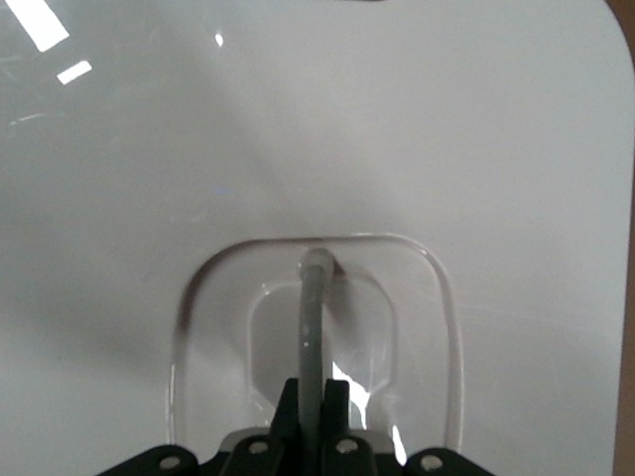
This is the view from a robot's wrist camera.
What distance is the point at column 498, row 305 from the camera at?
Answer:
0.176 m.
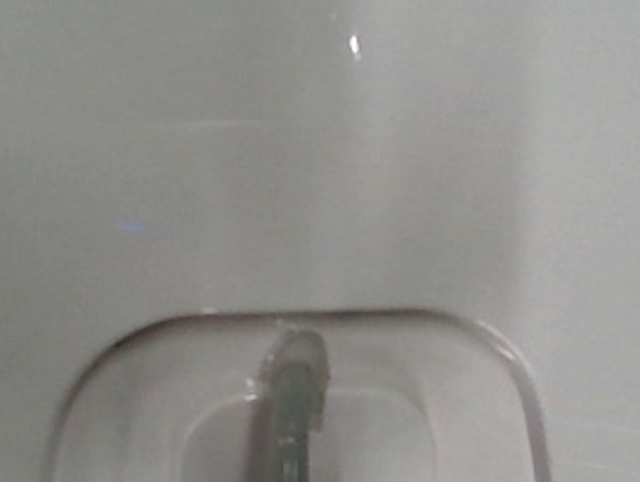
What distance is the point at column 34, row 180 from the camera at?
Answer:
0.161 m.
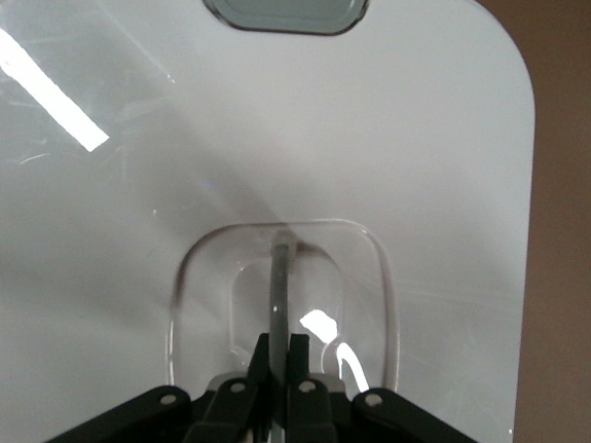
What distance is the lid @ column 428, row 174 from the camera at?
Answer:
0.171 m.
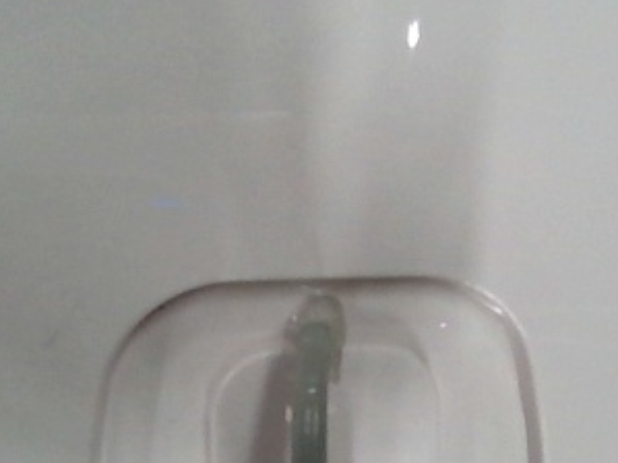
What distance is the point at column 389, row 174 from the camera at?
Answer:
0.170 m.
